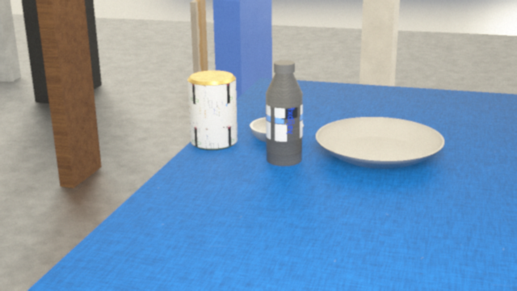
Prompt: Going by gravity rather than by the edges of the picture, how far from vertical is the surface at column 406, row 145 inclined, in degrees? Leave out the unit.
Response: 89

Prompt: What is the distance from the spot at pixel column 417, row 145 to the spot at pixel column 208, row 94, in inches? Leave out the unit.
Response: 13.1

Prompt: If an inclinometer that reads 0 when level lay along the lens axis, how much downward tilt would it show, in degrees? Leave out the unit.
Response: 21

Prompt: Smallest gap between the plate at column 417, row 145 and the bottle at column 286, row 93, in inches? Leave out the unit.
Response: 0.9

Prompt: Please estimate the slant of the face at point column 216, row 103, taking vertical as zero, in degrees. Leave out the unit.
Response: 0

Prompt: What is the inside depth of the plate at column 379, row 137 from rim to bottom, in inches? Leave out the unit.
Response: 0.9

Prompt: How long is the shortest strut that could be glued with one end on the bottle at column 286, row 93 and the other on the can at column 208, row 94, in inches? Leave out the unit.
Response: 2.7

